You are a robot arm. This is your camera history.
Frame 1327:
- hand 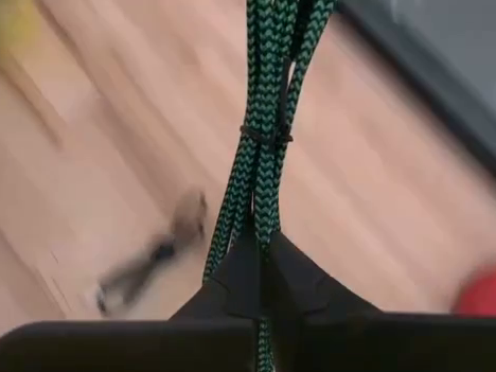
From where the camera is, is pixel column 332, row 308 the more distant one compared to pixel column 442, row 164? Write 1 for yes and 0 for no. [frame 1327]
0

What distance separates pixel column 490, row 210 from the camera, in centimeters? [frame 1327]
35.8 centimetres.

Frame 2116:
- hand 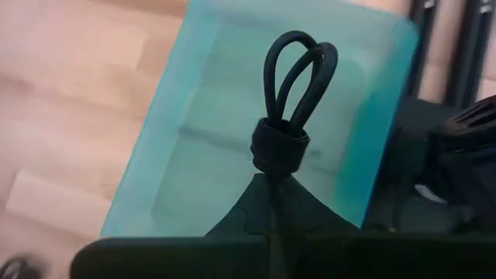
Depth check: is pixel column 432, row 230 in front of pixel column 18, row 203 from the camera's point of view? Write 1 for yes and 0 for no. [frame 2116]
1

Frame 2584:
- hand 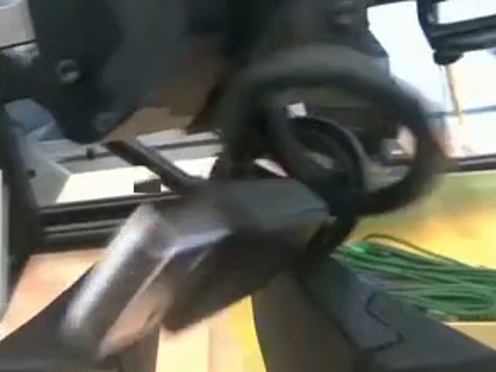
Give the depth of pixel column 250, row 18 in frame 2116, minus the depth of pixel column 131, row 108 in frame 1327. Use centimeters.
-4.4 centimetres.

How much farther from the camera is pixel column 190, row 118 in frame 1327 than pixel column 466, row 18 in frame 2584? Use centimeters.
18.0 centimetres.

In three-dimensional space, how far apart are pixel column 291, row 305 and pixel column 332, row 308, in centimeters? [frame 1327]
1.0 centimetres.

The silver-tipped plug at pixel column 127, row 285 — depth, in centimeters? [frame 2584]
6.5 centimetres.

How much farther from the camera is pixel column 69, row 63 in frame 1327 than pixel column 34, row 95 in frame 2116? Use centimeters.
4.7 centimetres.

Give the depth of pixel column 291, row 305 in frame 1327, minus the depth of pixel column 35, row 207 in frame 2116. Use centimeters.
-19.3 centimetres.

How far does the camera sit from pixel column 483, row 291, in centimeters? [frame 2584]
42.3 centimetres.

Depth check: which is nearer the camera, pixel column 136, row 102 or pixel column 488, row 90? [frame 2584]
Pixel column 136, row 102.

